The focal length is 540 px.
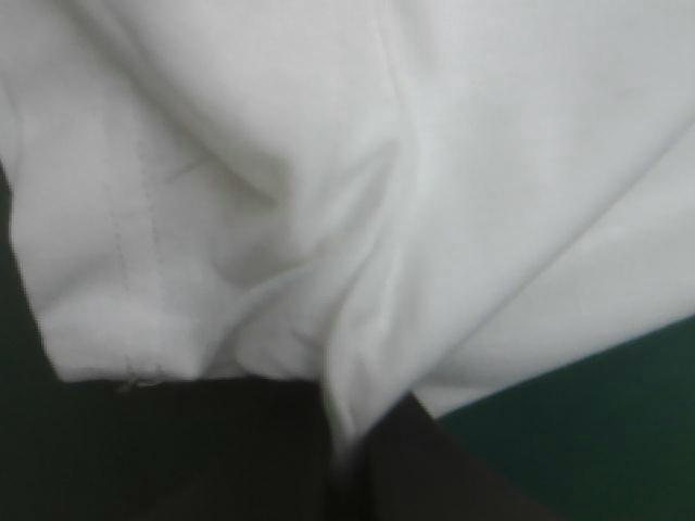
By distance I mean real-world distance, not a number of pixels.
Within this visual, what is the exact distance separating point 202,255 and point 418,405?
4.6 centimetres

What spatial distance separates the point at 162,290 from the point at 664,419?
0.389 feet

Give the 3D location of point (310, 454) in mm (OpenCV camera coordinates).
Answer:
(-4, 30, 73)

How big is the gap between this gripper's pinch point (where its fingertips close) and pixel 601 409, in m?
0.060

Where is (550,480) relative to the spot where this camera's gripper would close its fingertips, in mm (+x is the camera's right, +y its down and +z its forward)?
(48, 28, 11)

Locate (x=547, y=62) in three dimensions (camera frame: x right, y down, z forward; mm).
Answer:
(36, -30, 96)

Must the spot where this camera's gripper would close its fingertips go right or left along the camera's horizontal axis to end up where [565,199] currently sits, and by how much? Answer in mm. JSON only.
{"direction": "right", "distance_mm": 39}

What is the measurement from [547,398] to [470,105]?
0.072 meters

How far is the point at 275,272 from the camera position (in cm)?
9.3

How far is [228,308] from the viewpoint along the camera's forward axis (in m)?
0.097

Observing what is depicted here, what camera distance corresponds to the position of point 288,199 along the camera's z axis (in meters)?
0.089

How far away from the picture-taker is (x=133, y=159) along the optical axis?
94 mm

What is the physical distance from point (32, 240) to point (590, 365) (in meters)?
0.117

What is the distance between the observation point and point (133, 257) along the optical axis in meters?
0.097

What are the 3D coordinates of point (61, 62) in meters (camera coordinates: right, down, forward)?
(-0.047, -0.028, 0.090)

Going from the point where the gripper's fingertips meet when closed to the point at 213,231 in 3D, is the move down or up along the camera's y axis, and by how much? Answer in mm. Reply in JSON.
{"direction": "up", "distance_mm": 32}

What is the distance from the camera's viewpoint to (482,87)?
3.72 inches

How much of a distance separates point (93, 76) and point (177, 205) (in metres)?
0.025

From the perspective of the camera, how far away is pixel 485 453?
12.6 cm

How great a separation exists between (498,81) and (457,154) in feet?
0.048

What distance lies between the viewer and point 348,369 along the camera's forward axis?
0.298 feet

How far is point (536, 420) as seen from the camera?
0.126 meters
